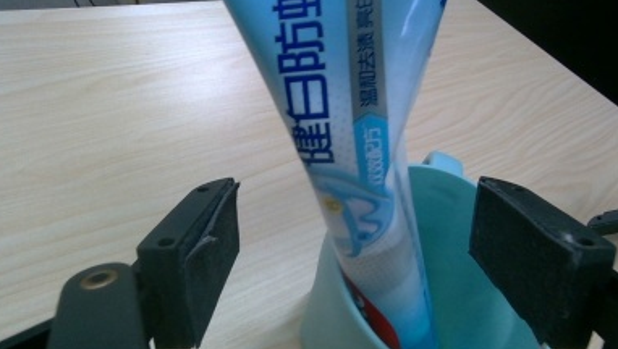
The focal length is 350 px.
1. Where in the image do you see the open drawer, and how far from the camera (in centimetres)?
no open drawer in view
2. Compute the norm of the vector from the teal mug seen at column 469, row 307 to the surface at column 385, row 126. (Unit: centimetres) A rough figure will do.
12
3. Locate the blue-and-white toothpaste tube and estimate the distance from the camera (centimetres).
column 358, row 130, 8 cm
